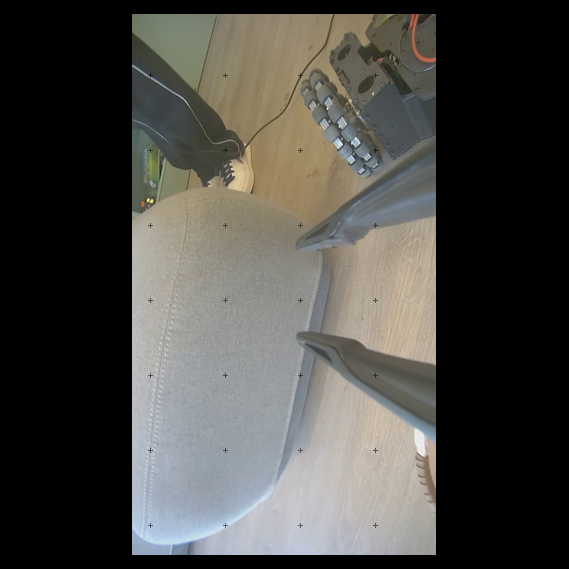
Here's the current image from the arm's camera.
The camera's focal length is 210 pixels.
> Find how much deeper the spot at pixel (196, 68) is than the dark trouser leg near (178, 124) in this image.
~89.1 centimetres
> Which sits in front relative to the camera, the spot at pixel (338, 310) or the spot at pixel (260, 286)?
the spot at pixel (260, 286)
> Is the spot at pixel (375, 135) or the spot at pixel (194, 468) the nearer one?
the spot at pixel (194, 468)
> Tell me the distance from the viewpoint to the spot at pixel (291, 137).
~65.8 centimetres
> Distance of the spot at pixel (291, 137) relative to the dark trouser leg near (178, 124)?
~35.3 centimetres
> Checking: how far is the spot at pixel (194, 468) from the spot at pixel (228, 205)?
~35.6 centimetres
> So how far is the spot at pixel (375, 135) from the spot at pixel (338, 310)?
~32.1 centimetres
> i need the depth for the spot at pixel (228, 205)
~27.1 centimetres
